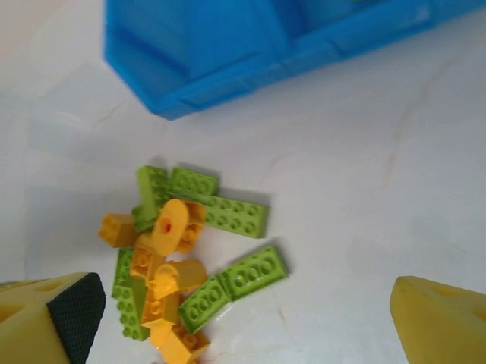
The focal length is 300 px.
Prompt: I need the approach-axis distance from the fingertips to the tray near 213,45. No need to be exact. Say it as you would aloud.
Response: thirty-two centimetres

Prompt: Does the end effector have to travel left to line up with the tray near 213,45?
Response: yes

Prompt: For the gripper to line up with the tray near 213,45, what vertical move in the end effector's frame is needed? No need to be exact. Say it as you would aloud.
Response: six centimetres up

